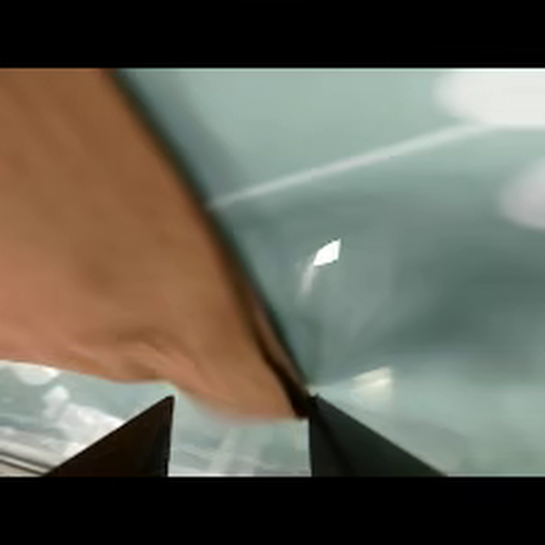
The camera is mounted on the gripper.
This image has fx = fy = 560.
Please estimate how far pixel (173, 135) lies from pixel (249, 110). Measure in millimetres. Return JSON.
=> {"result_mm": 23}
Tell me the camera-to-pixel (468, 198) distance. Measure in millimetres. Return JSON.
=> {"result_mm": 113}
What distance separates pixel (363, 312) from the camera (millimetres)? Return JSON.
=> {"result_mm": 155}
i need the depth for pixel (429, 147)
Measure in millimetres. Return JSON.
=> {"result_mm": 109}
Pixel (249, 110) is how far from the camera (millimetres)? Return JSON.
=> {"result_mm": 121}
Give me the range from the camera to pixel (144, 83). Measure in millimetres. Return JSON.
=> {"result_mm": 128}
